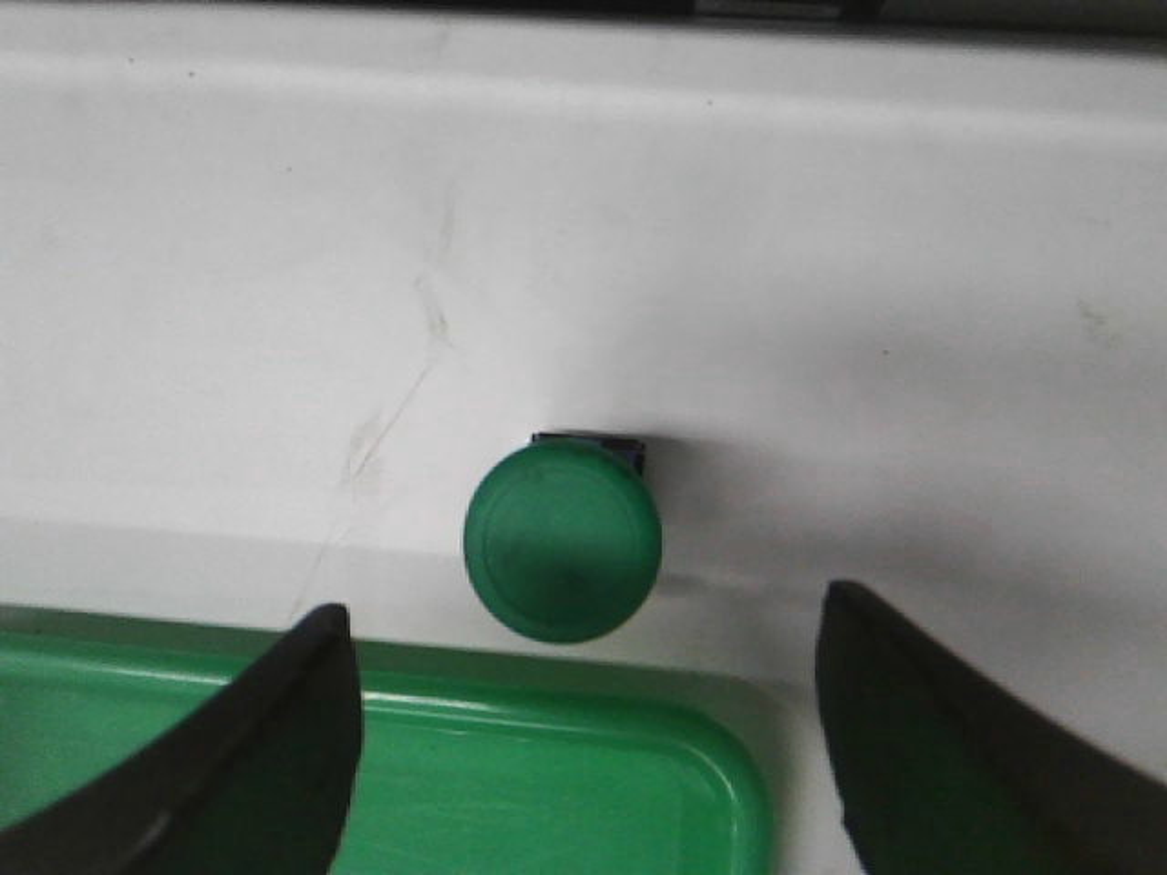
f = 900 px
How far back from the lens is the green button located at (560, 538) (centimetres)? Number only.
17.1

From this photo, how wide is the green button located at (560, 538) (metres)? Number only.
0.038

